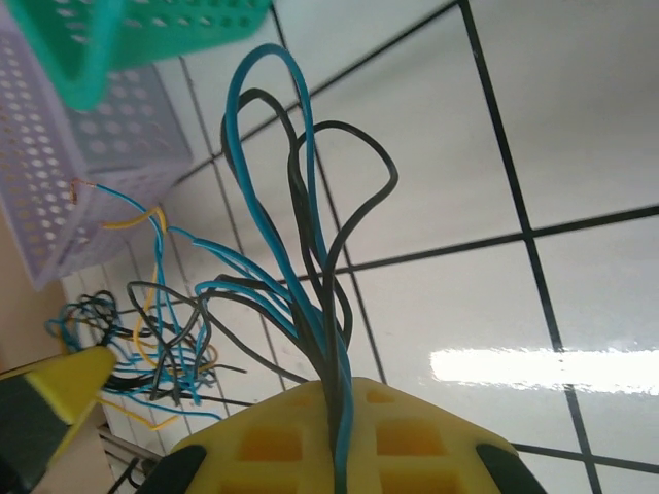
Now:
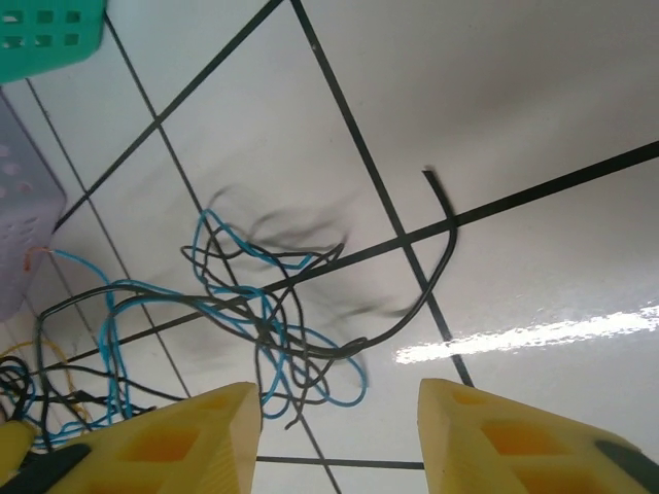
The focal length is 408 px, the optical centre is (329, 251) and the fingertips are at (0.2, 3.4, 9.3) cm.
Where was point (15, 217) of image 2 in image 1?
[152, 170]
